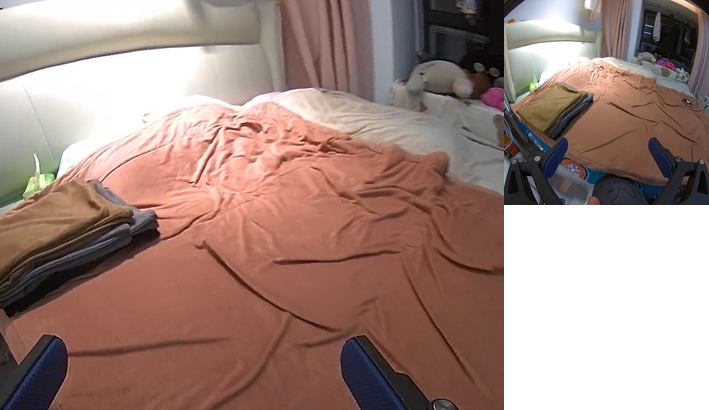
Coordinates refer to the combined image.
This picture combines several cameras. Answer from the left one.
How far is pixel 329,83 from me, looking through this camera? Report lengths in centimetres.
About 170.0 centimetres.
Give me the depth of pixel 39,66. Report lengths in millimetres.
Close to 970 millimetres.
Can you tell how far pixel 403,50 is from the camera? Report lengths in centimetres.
Close to 160.7 centimetres.
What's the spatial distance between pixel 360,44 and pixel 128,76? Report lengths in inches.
I'd say 45.7 inches.
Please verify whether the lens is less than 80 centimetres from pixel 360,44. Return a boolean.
False
